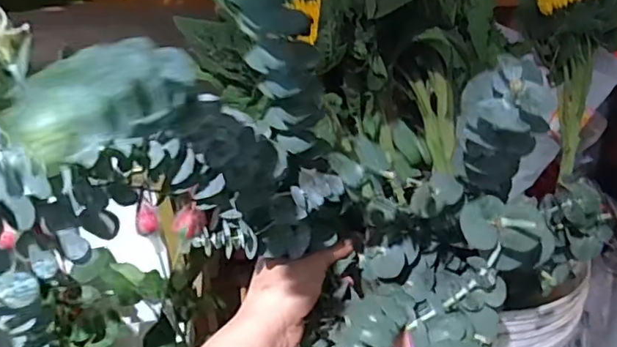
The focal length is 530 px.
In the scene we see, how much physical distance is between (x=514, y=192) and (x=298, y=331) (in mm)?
468

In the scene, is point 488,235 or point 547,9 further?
point 547,9

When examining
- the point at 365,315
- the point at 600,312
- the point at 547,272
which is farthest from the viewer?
the point at 600,312

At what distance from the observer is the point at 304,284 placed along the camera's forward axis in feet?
1.297

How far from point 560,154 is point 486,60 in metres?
0.190

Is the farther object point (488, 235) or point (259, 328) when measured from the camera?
point (259, 328)

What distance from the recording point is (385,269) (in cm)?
43.2

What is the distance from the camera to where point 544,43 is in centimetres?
68.0

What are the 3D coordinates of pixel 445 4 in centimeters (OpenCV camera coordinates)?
(16.7, -20.6, 62.6)

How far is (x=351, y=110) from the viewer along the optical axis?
64.8cm

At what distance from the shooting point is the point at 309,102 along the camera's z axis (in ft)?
1.113

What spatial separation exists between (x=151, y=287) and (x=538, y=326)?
49.4 cm

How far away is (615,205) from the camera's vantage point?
3.802 ft

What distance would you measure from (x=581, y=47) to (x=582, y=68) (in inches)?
1.34

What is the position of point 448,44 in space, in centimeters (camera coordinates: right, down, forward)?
(16.3, -15.0, 59.6)

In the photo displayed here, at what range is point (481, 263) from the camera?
0.309 metres

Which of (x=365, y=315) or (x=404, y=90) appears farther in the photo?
(x=404, y=90)

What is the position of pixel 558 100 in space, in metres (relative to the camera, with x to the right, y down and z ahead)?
(0.346, -0.102, 0.685)

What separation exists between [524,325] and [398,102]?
335mm

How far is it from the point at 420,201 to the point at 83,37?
0.611 meters

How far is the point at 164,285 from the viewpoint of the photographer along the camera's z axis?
0.741m

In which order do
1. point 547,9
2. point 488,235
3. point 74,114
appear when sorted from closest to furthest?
1. point 74,114
2. point 488,235
3. point 547,9

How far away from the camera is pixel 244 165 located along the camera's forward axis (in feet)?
1.069
